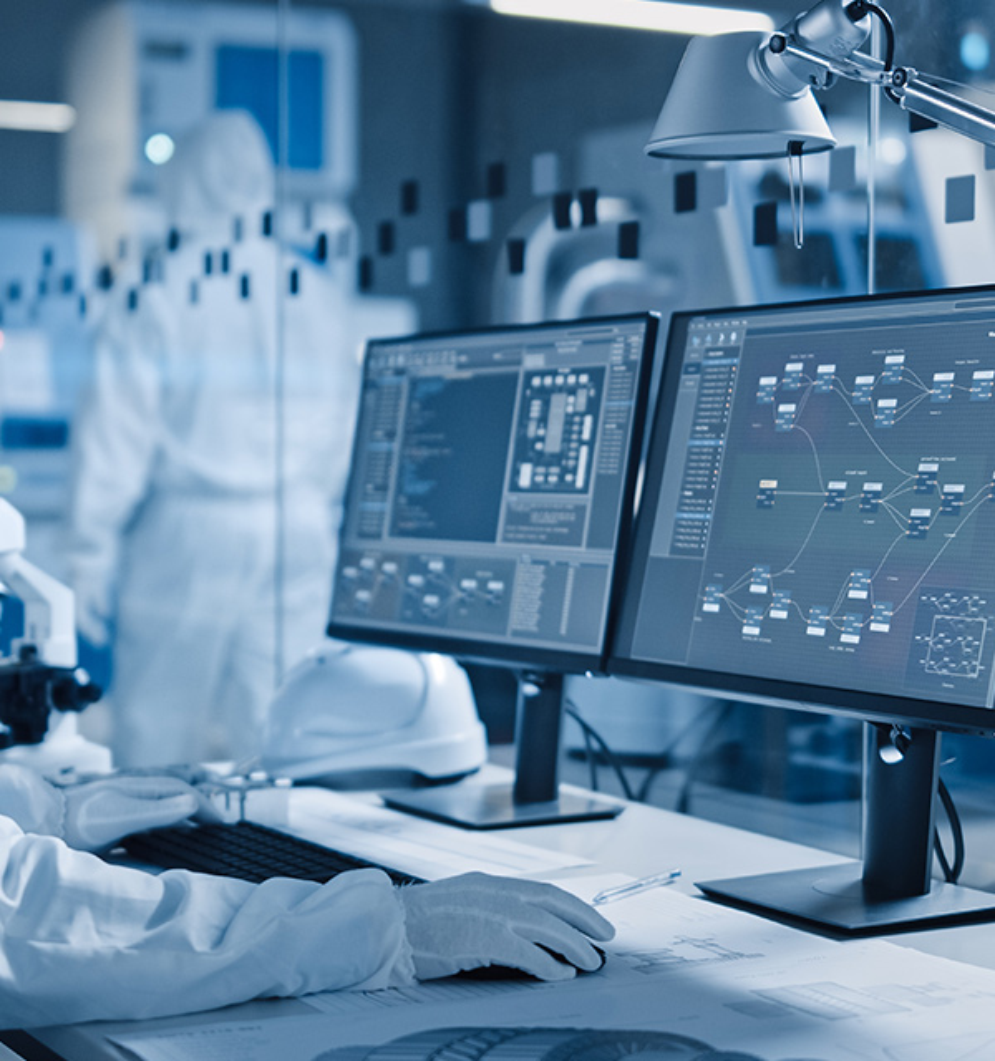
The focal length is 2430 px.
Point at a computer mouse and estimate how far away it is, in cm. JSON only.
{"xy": [521, 973], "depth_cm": 181.2}
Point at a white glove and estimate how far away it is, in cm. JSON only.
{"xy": [501, 927], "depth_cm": 179.5}
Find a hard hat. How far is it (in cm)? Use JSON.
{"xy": [373, 718], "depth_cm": 253.0}
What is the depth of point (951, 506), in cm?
194.1
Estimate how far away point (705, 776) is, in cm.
255.9
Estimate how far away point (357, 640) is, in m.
2.544
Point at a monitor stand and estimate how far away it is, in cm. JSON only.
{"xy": [528, 778], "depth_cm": 243.0}
